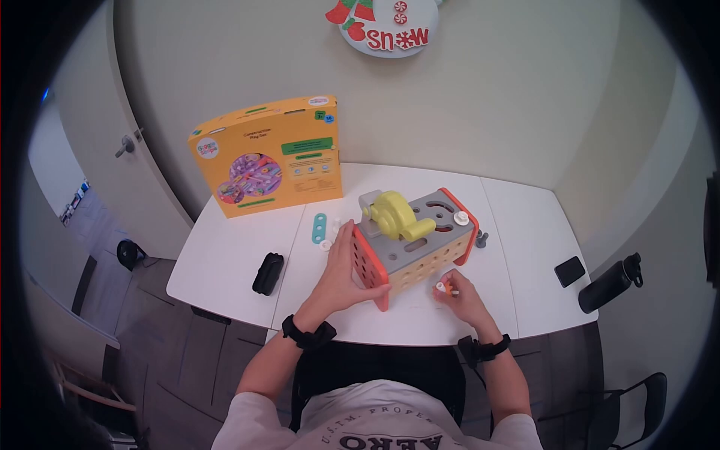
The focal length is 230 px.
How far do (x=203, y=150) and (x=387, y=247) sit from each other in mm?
519

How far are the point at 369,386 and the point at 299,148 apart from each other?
1.979ft

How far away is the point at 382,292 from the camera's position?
1.277 ft

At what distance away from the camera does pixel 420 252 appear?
424mm

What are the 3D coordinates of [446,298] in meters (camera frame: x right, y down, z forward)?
(0.161, 0.145, 0.457)

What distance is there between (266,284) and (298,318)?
21.3 centimetres

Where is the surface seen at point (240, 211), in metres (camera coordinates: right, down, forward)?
(-0.413, -0.058, 0.646)

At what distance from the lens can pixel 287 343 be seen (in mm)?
335

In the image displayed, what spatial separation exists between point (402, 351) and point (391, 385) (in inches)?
3.88

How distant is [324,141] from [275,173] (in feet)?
0.54

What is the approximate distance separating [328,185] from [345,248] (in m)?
0.31

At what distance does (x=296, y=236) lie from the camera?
0.62m

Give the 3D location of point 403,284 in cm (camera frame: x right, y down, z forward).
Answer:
(6.5, 11.0, 45.5)

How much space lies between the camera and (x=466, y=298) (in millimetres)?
417

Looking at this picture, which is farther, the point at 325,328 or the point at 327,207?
the point at 327,207

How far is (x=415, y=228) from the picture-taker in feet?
0.89

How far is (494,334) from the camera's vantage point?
0.36 meters

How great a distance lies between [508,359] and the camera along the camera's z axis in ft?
1.09

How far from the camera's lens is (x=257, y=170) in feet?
1.83
